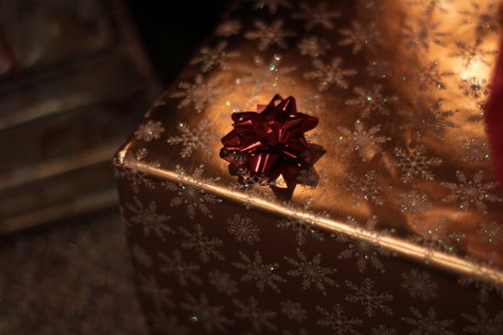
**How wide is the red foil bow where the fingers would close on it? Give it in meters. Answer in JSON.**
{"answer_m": 0.052}

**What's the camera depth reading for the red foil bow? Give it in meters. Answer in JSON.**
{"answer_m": 0.431}

